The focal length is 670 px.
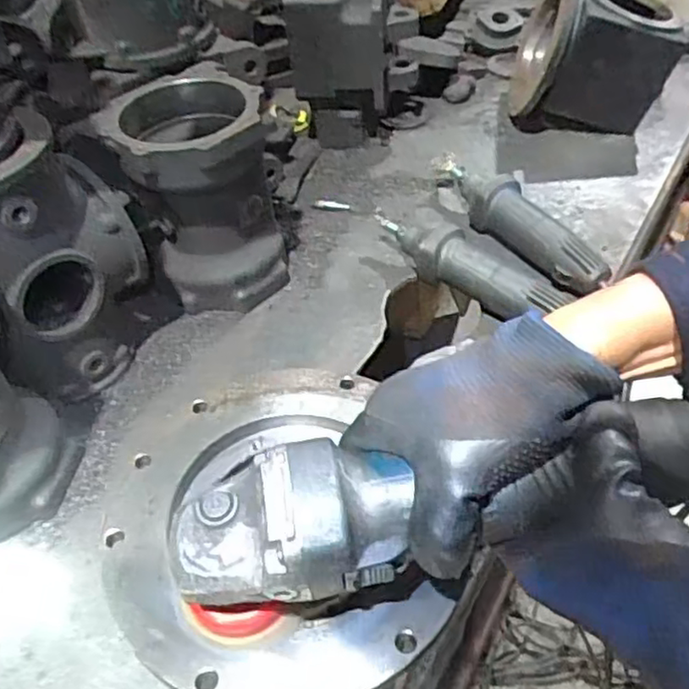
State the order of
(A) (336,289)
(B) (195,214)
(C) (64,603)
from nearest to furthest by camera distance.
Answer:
(C) (64,603)
(B) (195,214)
(A) (336,289)

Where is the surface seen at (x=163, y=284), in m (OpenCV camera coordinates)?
(-0.227, -0.075, 0.846)

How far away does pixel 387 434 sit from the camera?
1.075 feet

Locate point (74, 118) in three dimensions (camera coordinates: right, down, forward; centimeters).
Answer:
(-29.2, -24.4, 72.9)

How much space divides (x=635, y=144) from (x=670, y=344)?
2.569 ft

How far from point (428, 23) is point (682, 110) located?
45.9cm

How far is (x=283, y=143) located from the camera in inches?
41.15

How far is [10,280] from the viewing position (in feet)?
2.013

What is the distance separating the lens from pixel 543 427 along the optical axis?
0.985 feet

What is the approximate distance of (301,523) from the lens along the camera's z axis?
1.000ft

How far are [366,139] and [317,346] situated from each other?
0.411 metres

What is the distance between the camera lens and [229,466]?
48.1 cm

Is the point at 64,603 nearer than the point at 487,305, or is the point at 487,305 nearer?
the point at 64,603

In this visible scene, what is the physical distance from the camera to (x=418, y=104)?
3.618 feet

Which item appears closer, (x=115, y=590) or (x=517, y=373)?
(x=517, y=373)

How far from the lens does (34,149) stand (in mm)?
597

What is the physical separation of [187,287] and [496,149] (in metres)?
0.521

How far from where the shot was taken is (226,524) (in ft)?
1.086

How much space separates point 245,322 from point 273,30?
619 mm

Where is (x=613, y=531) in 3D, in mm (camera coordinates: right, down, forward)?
(113, 79, 283)

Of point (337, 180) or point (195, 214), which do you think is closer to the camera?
point (195, 214)

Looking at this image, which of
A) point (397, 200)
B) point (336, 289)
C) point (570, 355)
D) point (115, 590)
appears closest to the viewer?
point (570, 355)

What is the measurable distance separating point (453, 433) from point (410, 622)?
0.469 feet
